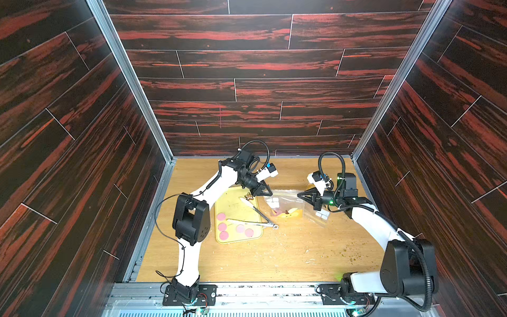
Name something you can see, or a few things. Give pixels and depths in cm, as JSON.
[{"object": "metal tongs", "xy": [267, 223], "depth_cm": 91.2}]
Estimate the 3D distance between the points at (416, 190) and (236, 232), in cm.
77.9
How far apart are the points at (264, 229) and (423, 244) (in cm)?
58.8
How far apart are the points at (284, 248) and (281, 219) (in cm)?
13.4
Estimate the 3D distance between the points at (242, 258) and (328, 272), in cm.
36.5
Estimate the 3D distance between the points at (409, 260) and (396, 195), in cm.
28.1
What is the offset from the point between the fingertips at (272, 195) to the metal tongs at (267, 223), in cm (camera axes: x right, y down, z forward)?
-1.5, 14.1, 6.4
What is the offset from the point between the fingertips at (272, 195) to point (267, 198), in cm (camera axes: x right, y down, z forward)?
-2.2, 1.7, 0.3
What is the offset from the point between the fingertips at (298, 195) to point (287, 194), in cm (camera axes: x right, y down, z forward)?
-4.4, -0.5, 0.3
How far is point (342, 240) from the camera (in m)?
0.890
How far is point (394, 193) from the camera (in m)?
0.906
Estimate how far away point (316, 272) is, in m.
0.810
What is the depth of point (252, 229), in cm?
91.7
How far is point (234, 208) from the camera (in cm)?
99.1
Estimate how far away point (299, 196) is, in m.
0.819
